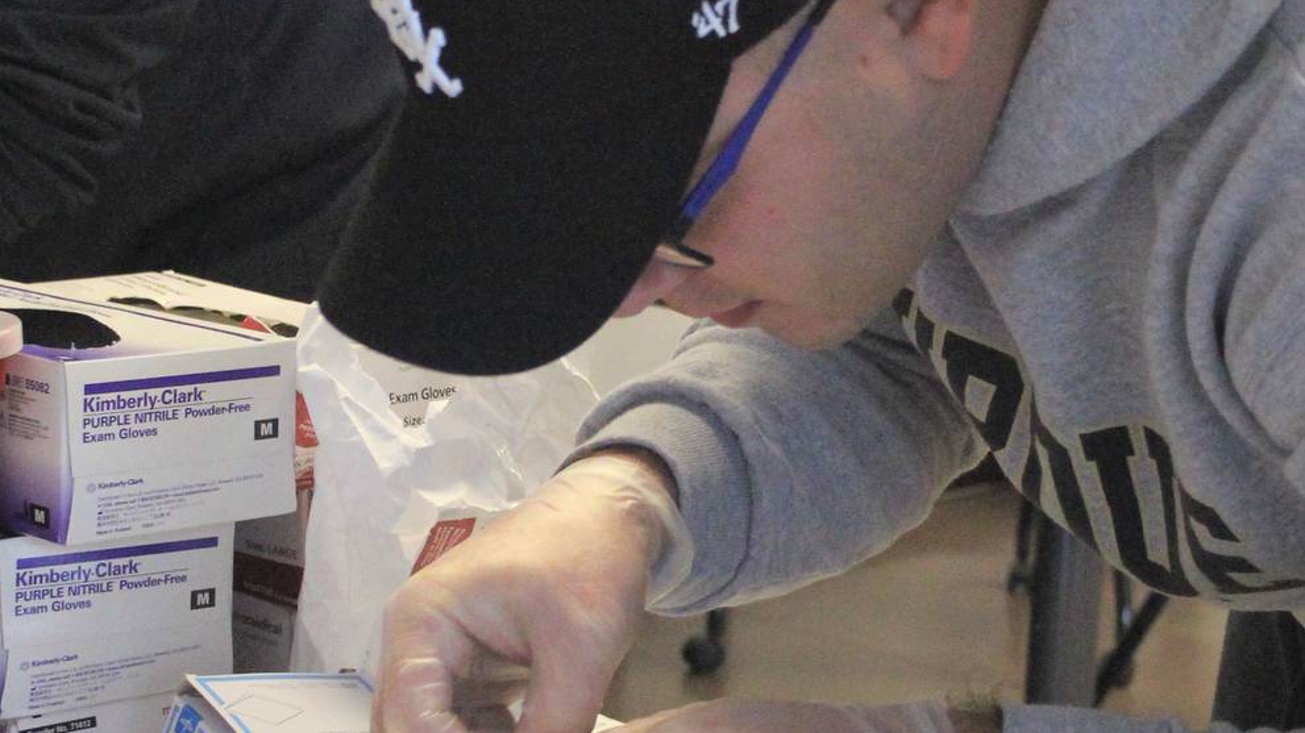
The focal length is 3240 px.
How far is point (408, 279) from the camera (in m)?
0.983
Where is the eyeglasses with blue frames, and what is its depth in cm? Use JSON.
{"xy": [763, 96], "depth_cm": 99.1}
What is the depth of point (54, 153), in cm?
161.7
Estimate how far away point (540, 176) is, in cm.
95.8
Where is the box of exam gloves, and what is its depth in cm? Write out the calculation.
Location: (134, 415)
Endpoints: (4, 392), (291, 442)
Apparent size = √((291 - 4)² + (442 - 392)²) = 291 px
Real size ≈ 11.5 cm
Distance = focal length · real size / apparent size = 3240 · 11.5 / 291 = 128.0 cm
